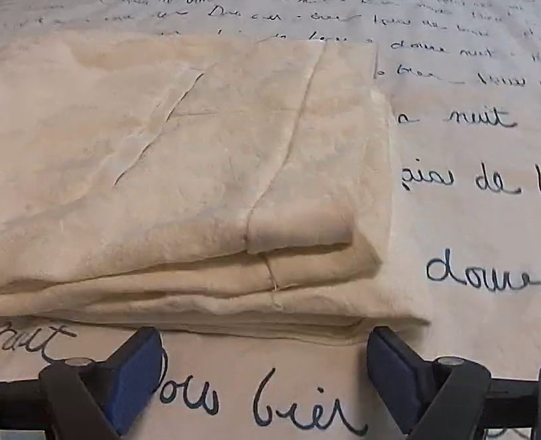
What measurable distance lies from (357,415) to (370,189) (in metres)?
0.070

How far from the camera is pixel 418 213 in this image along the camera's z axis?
0.688 ft

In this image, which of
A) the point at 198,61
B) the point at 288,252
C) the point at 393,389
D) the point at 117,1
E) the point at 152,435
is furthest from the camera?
the point at 117,1

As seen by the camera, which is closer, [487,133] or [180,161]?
[180,161]

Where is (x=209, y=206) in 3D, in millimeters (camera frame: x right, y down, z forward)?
(-21, -5, 171)

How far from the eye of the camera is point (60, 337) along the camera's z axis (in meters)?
0.165

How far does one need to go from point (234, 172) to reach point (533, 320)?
0.126m

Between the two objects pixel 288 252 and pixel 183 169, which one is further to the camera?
pixel 183 169

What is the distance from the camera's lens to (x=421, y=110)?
0.285 m

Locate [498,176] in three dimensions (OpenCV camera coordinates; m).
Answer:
(0.115, -0.022, 0.230)

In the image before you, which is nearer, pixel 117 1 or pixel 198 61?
pixel 198 61

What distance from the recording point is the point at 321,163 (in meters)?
0.170

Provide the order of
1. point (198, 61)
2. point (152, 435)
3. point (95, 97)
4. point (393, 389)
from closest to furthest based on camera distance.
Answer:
point (393, 389)
point (152, 435)
point (95, 97)
point (198, 61)

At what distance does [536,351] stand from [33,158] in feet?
0.723

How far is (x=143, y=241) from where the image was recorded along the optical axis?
16.2 centimetres

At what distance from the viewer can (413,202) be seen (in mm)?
216

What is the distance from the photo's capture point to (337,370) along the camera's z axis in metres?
0.152

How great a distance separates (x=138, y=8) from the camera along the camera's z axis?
50.3cm

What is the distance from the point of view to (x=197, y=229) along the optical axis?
0.526ft

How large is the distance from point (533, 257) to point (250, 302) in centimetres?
11.9

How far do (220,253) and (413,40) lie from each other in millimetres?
322

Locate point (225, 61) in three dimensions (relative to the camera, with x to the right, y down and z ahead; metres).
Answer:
(-0.025, -0.090, 0.272)

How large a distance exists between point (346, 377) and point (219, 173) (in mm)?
89
